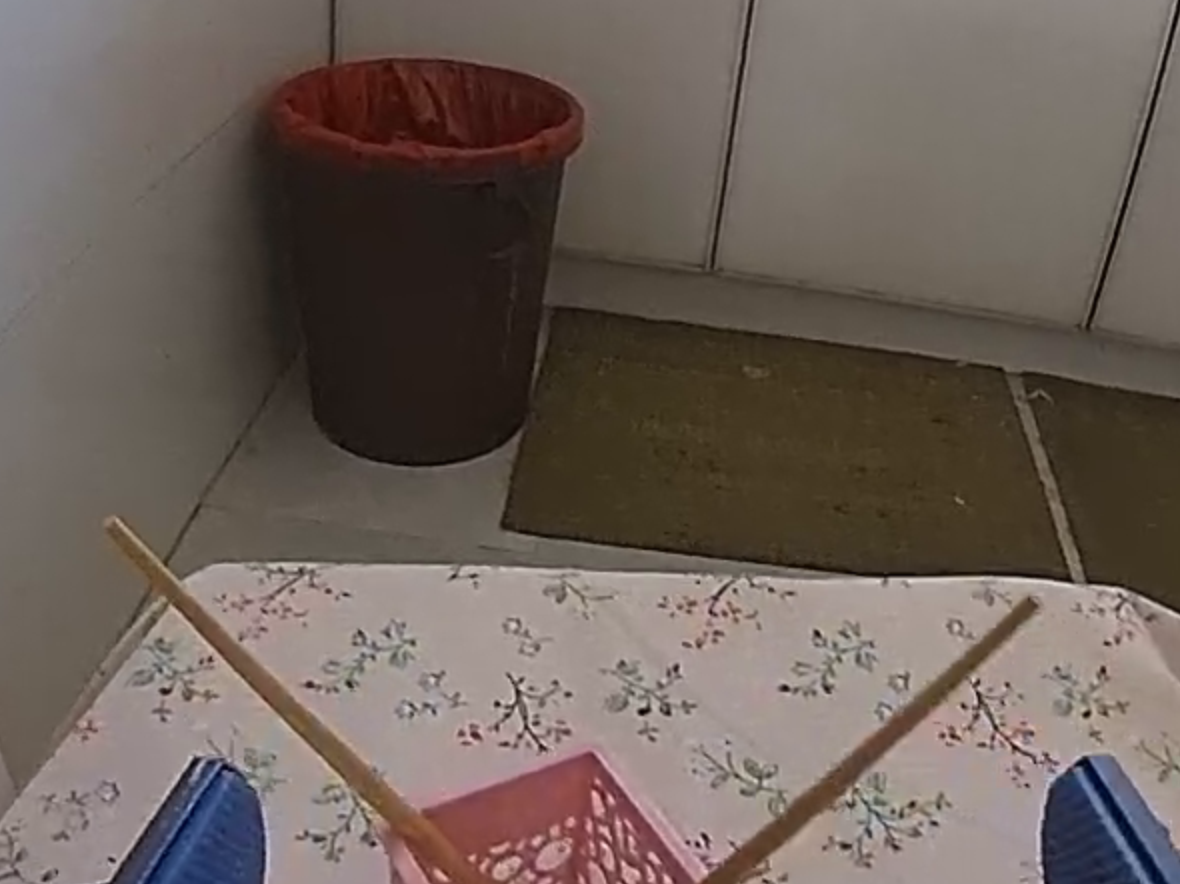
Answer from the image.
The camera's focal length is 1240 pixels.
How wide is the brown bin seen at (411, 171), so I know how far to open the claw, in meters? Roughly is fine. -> 0.22 m.
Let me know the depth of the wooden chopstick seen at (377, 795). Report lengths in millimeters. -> 321 mm.
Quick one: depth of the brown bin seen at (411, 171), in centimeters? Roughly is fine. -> 89 cm.
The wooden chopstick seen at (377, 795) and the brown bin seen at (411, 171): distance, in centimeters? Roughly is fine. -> 66 cm.
